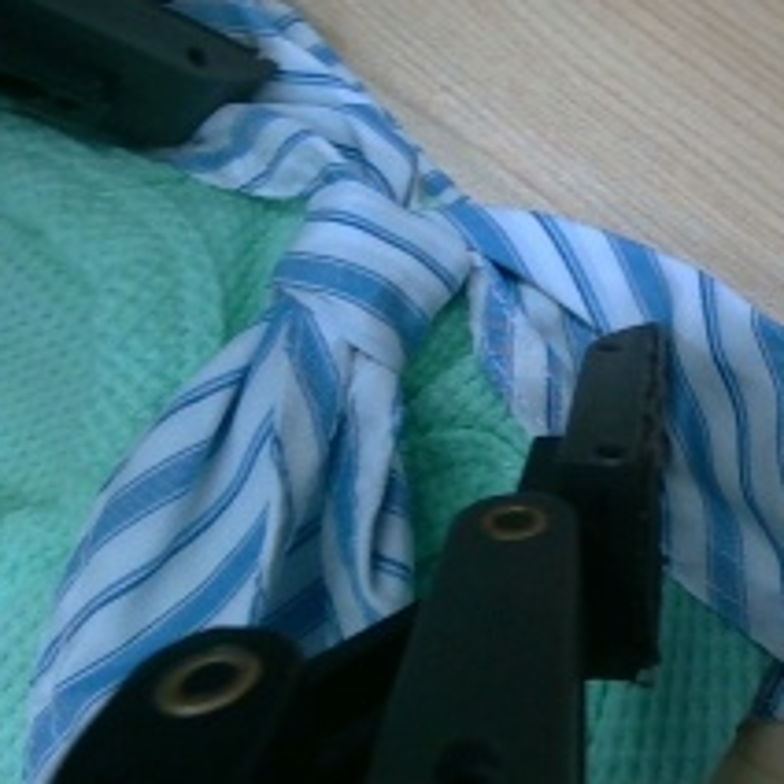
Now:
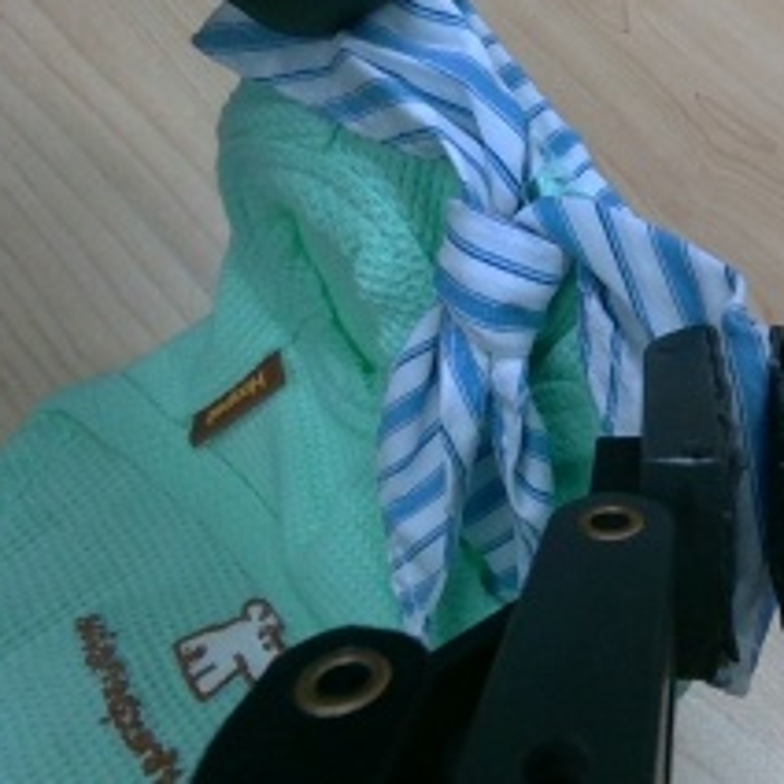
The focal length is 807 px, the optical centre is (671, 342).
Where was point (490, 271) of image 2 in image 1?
moved
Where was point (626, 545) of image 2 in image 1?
on the gripper
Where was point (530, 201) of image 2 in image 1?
moved
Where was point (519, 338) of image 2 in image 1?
moved
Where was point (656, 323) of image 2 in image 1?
moved
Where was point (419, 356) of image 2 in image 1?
moved
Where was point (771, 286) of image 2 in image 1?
out of view
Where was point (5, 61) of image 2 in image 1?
out of view
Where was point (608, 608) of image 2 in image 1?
on the gripper
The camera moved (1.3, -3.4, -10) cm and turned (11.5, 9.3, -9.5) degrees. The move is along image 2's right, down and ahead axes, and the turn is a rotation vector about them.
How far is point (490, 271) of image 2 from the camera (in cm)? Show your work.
Same point in image 1: it moved, so can't triangulate
Depth by eye ≈ 10.0 cm
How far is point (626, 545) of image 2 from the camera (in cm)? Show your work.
Same point in image 1: it moves with the camera, so can't triangulate
Depth by eye ≈ 6.5 cm
